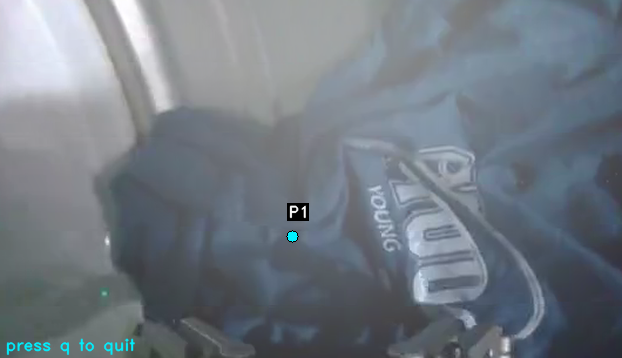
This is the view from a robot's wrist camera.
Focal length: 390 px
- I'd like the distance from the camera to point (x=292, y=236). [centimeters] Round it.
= 17
